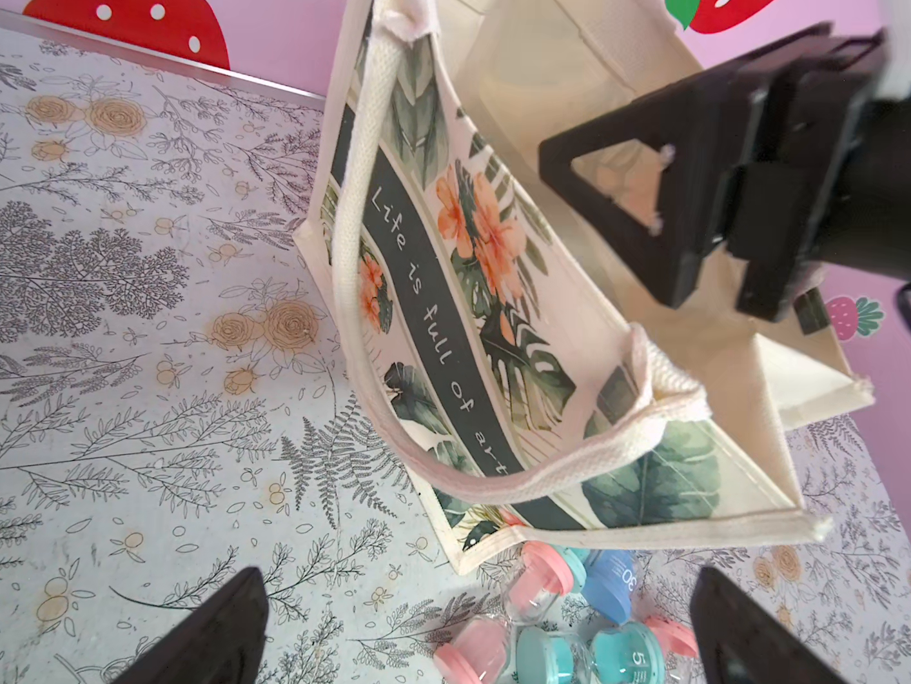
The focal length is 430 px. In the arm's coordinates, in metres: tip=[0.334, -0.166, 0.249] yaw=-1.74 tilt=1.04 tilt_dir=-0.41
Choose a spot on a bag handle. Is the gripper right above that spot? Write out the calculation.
Bag handle: pixel (403, 20)
Going straight down, the gripper lands at: (348, 596)
Error right in the image ≈ -0.037 m, after correcting for the viewing angle (in raw pixels, the point is right of the landing spot)
Error up in the image ≈ 0.178 m
Image right, in the arm's axes = (cos(yaw), sin(yaw)) = (cos(-1.74), sin(-1.74)) = (-0.168, -0.986)
Image up, in the arm's axes = (-sin(yaw), cos(yaw)) = (0.986, -0.168)
Move = error right × image right + error up × image up = -0.037 × (-0.168, -0.986) + 0.178 × (0.986, -0.168) = (0.182, 0.007) m
Goal = tip + move = (0.334, -0.166) + (0.182, 0.007) = (0.516, -0.159) m
Distance to move = √(0.182² + 0.007²) = 0.182 m
Lined up (within 0.02 m)? 0.182 ≥ 0.02, so no
